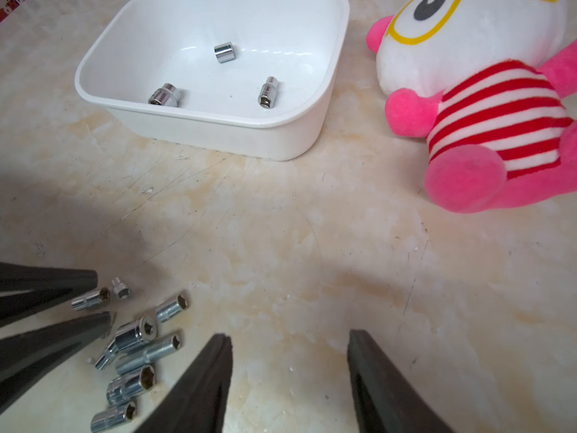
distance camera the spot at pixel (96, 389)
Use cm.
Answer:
It's 18.5 centimetres away.
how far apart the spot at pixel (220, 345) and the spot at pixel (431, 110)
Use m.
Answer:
It's about 0.193 metres.
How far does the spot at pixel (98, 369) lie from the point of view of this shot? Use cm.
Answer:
That's 19.0 centimetres.
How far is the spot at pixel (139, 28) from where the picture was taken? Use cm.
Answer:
I'd estimate 27.3 centimetres.
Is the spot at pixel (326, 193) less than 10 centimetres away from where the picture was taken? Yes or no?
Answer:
no
